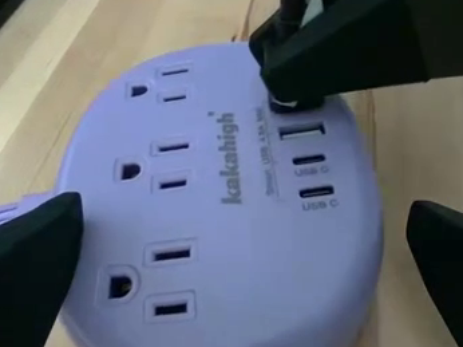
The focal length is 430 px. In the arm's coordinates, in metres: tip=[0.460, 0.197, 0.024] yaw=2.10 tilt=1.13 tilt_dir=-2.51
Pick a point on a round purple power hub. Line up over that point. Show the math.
Round purple power hub: at (220, 205)
Spot straight below the gripper: (250, 221)
Gap right in the image ≈ -0.007 m
Gap up in the image ≈ 0.005 m
Image right, in the arm's axes = (cos(yaw), sin(yaw)) = (cos(2.10), sin(2.10)) = (-0.505, 0.863)
Image up, in the arm's axes = (-sin(yaw), cos(yaw)) = (-0.863, -0.505)
Move = gap right × image right + gap up × image up = -0.007 × (-0.505, 0.863) + 0.005 × (-0.863, -0.505) = (-0.001, -0.009) m
Target = tip + move = (0.460, 0.197) + (-0.001, -0.009) = (0.459, 0.188) m
Length of the move = √((-0.001)² + (-0.009)²) = 0.009 m
Lined up already (within 0.02 m)? 0.009 < 0.02, so yes
